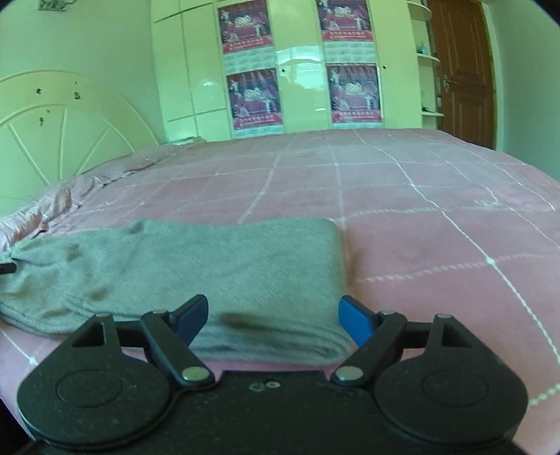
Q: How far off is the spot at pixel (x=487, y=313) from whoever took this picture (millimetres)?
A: The estimated depth of the spot at pixel (x=487, y=313) from the camera is 157 millimetres.
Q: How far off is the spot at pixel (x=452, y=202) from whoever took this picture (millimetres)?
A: The estimated depth of the spot at pixel (x=452, y=202) from the camera is 347 millimetres.
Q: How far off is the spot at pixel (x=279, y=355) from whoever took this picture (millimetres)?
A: The estimated depth of the spot at pixel (x=279, y=355) from the camera is 161 millimetres.
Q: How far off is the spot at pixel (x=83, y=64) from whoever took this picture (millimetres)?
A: The estimated depth of the spot at pixel (x=83, y=64) from the camera is 920 millimetres.
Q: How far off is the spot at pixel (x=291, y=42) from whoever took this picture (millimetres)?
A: The estimated depth of the spot at pixel (x=291, y=42) from the camera is 1513 millimetres.
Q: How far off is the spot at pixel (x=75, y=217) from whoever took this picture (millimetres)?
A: The estimated depth of the spot at pixel (x=75, y=217) from the camera is 603 millimetres.
